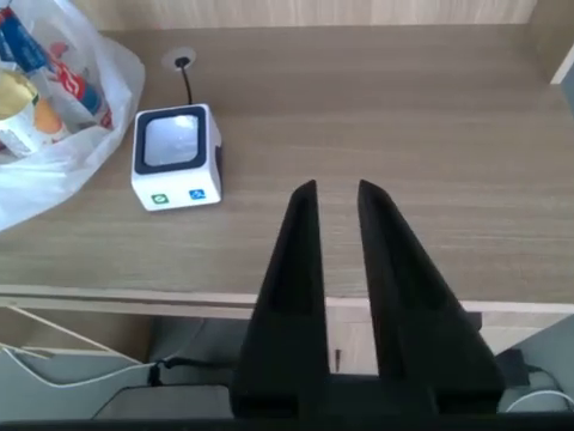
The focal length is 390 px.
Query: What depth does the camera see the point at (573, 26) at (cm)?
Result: approximately 52.0 centimeters
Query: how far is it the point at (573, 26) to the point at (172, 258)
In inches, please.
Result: approximately 24.4 inches
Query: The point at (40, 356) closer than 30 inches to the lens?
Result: no
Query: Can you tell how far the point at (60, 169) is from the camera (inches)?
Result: approximately 18.6 inches
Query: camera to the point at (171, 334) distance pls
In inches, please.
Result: approximately 43.6 inches
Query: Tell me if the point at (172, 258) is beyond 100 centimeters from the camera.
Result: no
